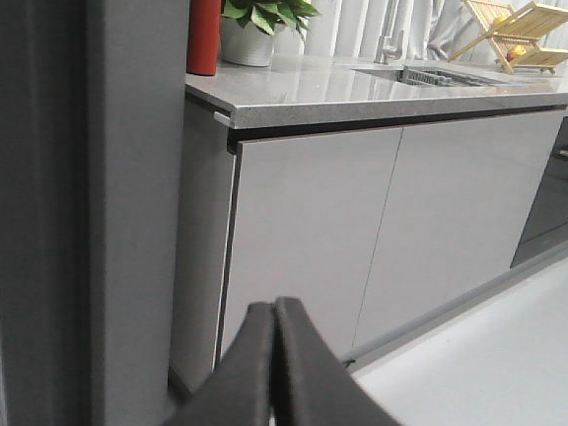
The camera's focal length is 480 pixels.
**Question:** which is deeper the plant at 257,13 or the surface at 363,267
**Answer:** the surface at 363,267

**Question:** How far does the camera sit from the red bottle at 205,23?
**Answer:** 92.9 centimetres

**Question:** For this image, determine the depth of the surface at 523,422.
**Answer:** 145.8 centimetres

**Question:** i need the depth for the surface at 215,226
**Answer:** 92.0 centimetres

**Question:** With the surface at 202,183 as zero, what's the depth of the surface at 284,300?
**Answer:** -81.2 centimetres

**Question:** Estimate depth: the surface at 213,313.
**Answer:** 98.5 centimetres

